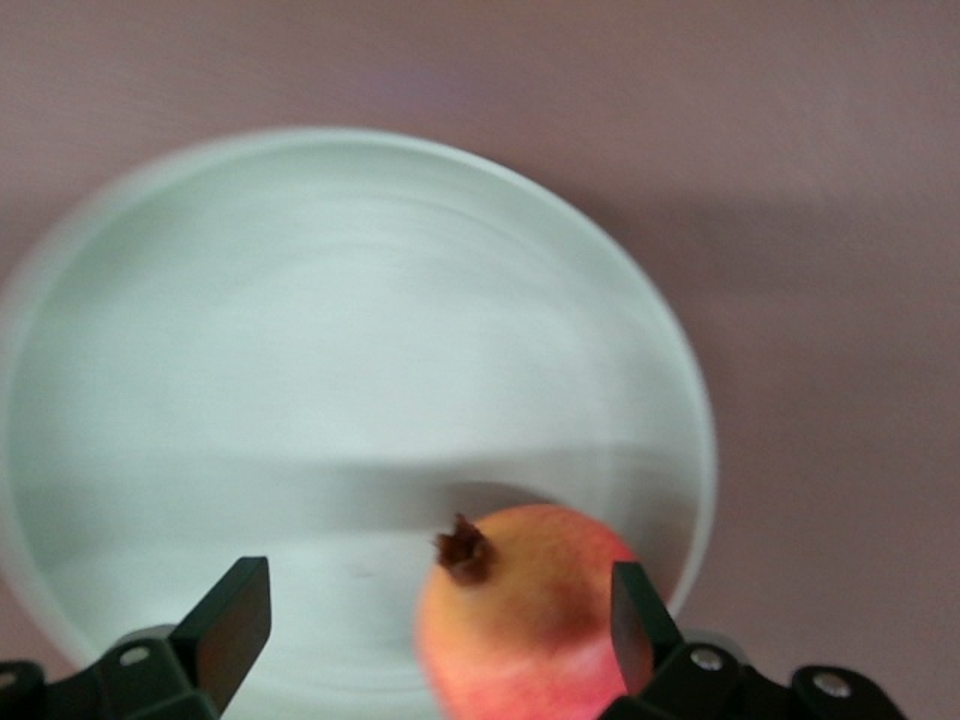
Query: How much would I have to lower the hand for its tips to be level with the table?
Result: ~49 mm
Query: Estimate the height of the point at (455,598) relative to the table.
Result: ~42 mm
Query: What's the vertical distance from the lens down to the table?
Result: ~191 mm
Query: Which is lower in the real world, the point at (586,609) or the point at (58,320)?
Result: the point at (58,320)
